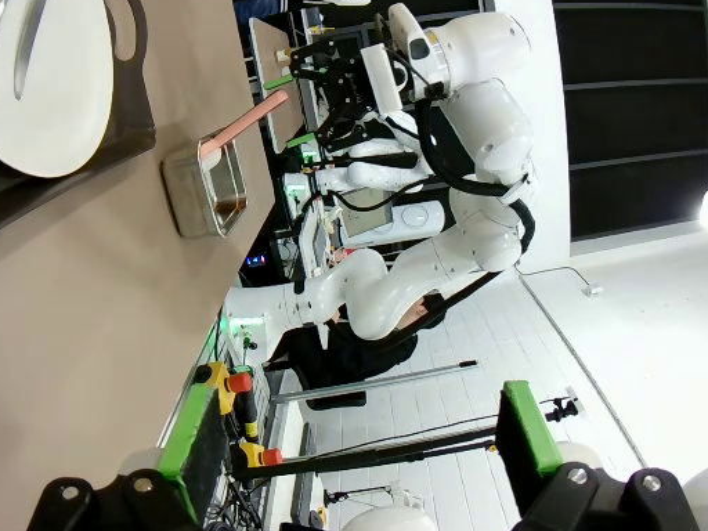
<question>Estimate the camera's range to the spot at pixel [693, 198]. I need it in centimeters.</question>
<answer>~480.0 centimeters</answer>
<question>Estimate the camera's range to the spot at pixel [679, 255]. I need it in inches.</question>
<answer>~175.8 inches</answer>
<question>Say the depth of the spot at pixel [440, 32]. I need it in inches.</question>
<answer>~23.0 inches</answer>
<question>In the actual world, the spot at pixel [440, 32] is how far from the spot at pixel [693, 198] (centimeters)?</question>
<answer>~567.6 centimeters</answer>
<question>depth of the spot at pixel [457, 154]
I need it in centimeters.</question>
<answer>~68.3 centimeters</answer>
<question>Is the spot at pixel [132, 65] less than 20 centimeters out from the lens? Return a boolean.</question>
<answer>false</answer>
